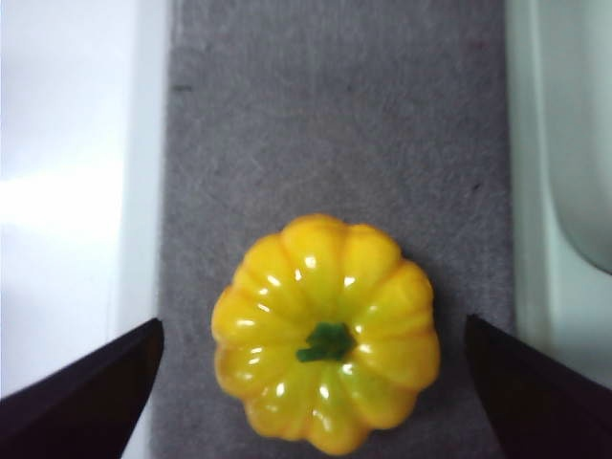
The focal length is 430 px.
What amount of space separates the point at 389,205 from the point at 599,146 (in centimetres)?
9.0

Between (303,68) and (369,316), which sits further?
(303,68)

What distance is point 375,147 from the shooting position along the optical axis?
0.197 metres

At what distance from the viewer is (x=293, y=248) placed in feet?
0.475

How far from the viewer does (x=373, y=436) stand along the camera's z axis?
0.183 m

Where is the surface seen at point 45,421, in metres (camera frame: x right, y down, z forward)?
(-0.048, 0.034, 0.076)

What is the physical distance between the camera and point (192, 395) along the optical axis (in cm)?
18.7

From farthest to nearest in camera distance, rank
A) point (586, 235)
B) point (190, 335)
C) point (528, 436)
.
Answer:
point (190, 335), point (586, 235), point (528, 436)

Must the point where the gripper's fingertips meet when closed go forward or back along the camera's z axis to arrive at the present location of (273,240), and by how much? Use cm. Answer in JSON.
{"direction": "forward", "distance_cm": 2.8}

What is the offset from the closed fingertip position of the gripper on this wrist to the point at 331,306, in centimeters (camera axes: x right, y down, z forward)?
(0.5, -0.4, 1.6)

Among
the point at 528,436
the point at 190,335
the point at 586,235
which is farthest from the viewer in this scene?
the point at 190,335

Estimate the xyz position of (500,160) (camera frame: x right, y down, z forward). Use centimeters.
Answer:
(8.4, -3.1, 19.4)

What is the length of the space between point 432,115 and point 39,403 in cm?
17.9

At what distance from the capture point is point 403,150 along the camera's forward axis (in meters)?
0.196

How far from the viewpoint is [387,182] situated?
195mm

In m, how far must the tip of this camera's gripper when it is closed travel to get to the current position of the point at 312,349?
0.015

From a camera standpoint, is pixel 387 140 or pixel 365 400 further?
pixel 387 140

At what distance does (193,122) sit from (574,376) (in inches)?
6.93

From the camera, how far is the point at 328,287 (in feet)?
0.457

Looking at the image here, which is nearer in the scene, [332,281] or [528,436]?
[528,436]

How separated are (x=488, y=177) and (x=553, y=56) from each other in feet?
0.213

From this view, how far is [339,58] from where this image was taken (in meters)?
0.203

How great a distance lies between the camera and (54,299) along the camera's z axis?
194 millimetres

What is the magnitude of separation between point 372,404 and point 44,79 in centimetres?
20.6

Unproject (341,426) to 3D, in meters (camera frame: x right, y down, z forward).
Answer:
(0.009, 0.062, 0.134)

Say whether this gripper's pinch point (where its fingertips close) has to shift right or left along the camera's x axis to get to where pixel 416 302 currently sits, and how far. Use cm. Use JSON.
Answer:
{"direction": "right", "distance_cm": 3.3}
